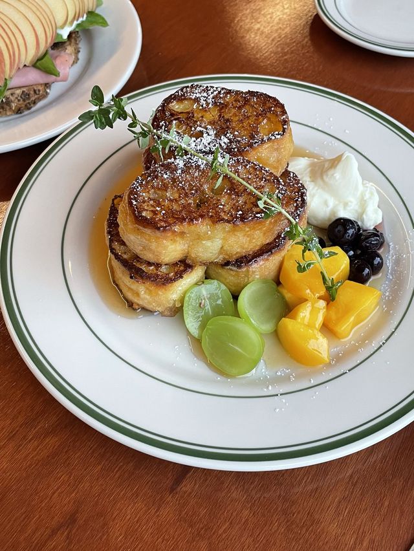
### Which object has the greater depth, the stacked french toast at (205, 210) or the ham slice at (42, 76)?
ham slice

### 2 inches of clearance, enough for the halved green grape at (232, 345)? True or false?
True

### the diced mango at (314, 274) how wide
Report lengths in inches. Number only.
1.5

### how far is it the diced mango at (314, 274) to the green herb garnish at (217, 167)
Report lengths in inches. Number only.
3.1

### How long would the stacked french toast at (205, 210) be if I held it up to a ruler in inches? Number only.
5.2

